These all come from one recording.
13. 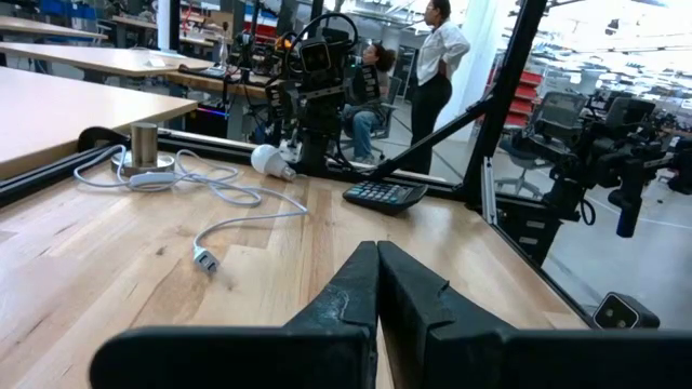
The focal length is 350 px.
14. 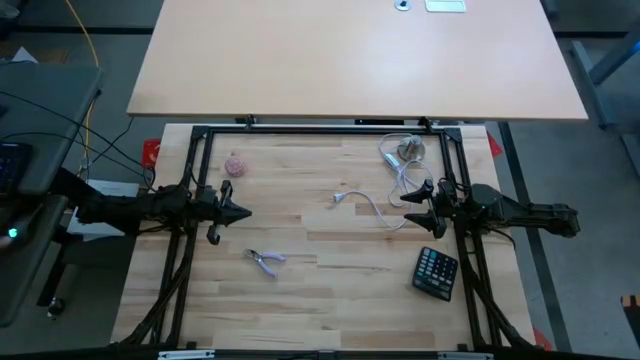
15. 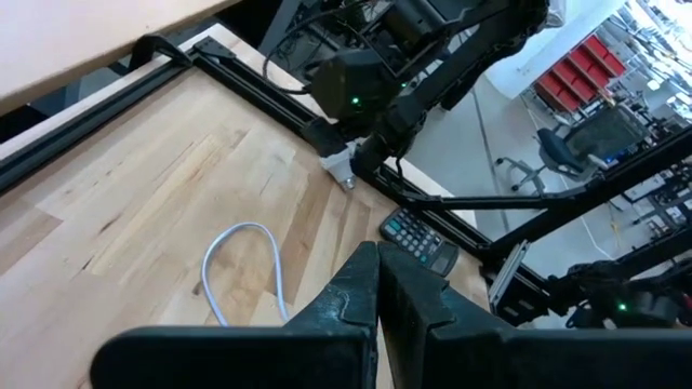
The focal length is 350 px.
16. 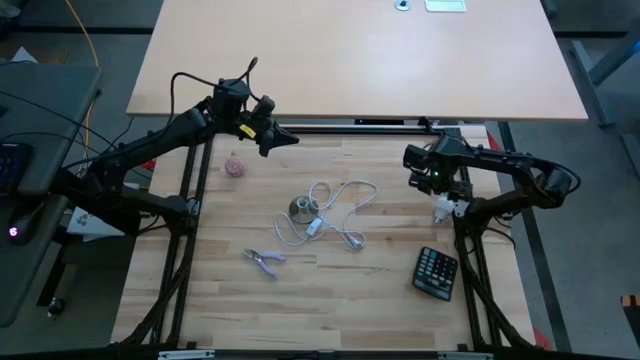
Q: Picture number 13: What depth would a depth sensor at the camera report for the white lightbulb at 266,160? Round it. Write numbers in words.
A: seventy centimetres
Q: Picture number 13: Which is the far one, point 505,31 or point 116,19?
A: point 505,31
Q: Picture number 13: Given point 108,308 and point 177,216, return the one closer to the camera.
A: point 108,308
